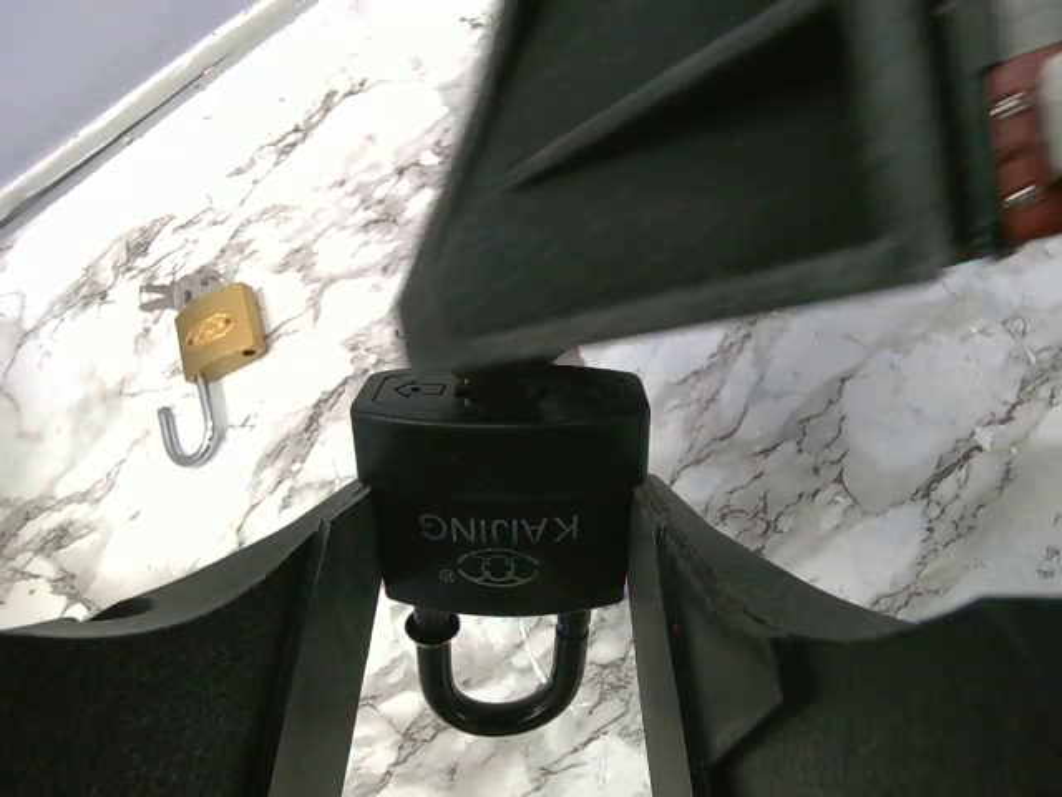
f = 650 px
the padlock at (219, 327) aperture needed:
46 mm
